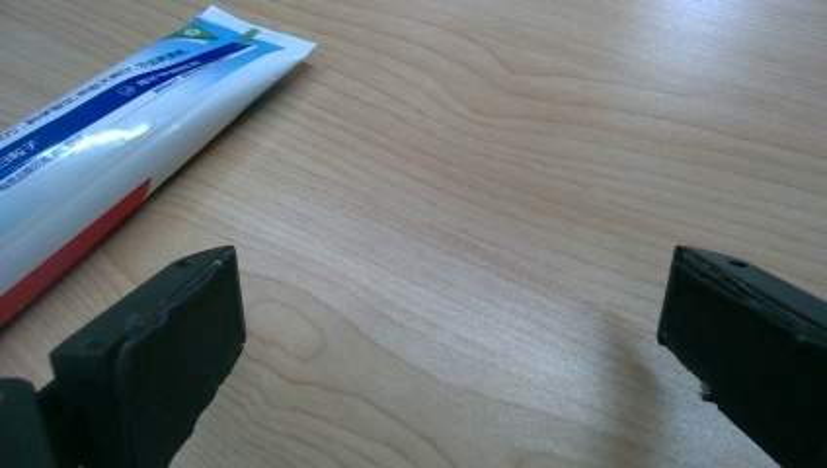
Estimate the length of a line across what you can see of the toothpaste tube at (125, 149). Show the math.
Physical span ≈ 3.8 cm
Edges: (74, 91), (157, 184)
Span in pixels = √((157 - 74)² + (184 - 91)²) = 125 px
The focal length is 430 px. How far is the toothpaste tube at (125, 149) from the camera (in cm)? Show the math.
Distance = focal length · physical span / span in pixels = 430 · 3.8 / 125 = 13.1 cm
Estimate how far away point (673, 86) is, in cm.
14.9
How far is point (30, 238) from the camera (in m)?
0.112
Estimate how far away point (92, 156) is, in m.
0.121
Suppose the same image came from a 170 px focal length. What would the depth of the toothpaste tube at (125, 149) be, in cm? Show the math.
Distance = focal length · physical span / span in pixels = 170 · 3.8 / 125 = 5.2 cm
